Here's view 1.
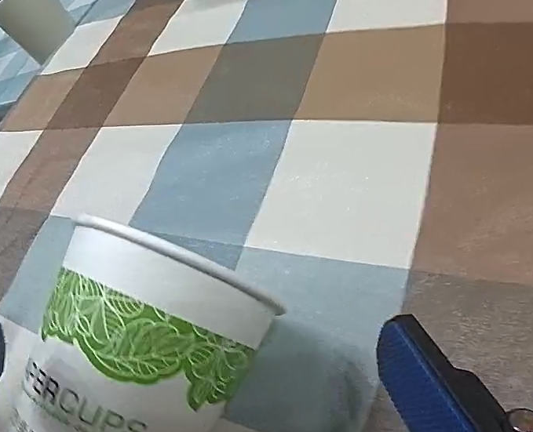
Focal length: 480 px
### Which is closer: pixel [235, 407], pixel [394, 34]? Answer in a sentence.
Pixel [235, 407] is closer to the camera.

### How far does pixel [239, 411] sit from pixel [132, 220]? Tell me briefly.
About 120 mm apart.

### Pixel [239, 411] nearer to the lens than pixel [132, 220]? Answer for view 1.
Yes.

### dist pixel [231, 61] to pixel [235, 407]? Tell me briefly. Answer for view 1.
Somewhere around 205 mm.

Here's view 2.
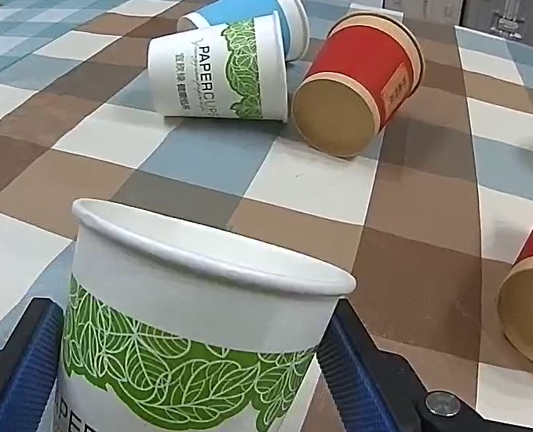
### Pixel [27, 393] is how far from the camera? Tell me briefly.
About 79 mm from the camera.

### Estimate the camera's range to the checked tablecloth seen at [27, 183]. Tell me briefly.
Maybe 278 mm.

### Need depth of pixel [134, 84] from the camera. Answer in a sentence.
I'd estimate 388 mm.

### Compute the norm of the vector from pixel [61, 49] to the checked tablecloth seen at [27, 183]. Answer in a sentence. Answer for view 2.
That's roughly 239 mm.

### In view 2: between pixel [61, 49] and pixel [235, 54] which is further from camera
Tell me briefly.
Probably pixel [61, 49].

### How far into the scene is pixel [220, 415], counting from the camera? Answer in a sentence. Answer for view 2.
That's 86 mm.

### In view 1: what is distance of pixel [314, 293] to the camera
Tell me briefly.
Approximately 181 mm.

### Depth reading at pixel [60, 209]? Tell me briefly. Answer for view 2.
Roughly 262 mm.

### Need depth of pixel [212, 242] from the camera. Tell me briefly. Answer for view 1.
214 mm or so.

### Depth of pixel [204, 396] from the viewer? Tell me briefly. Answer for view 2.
Somewhere near 83 mm.

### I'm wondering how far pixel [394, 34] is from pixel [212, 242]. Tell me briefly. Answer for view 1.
approx 148 mm

